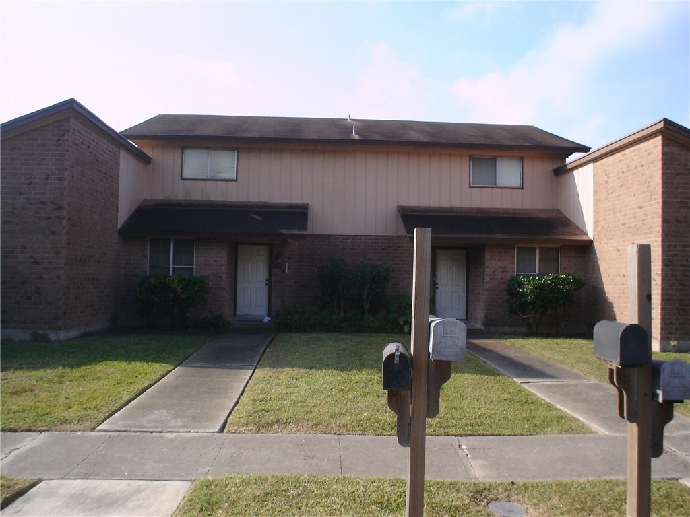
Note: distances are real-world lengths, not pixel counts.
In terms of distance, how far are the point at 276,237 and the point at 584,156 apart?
871cm

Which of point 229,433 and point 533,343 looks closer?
point 229,433

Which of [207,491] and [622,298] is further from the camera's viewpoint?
[622,298]

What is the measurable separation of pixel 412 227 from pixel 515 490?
32.7ft

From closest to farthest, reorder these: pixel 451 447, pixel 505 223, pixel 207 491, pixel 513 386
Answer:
pixel 207 491, pixel 451 447, pixel 513 386, pixel 505 223

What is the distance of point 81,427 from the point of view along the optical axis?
18.1ft

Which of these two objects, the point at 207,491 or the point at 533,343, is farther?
the point at 533,343

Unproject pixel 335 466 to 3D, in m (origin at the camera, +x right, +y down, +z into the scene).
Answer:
(-0.08, 1.90, 4.58)

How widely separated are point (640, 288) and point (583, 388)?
4.89 m

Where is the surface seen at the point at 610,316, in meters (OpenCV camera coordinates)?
(6.71, 1.45, 12.72)

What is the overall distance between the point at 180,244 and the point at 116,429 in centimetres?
891

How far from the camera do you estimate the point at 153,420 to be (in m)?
5.81

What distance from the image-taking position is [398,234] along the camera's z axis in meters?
14.8

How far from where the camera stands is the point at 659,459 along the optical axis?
16.1 ft

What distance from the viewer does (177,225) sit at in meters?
13.5

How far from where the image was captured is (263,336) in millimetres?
12031

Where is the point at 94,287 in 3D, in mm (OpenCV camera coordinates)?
(-5963, 698, 12008)

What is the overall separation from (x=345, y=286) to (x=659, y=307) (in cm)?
727

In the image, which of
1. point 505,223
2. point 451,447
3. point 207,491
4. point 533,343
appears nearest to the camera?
point 207,491

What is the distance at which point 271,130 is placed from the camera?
50.9 feet

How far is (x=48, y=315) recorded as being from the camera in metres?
10.5

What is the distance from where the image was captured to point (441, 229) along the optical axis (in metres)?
13.7

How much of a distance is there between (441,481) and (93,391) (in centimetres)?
487
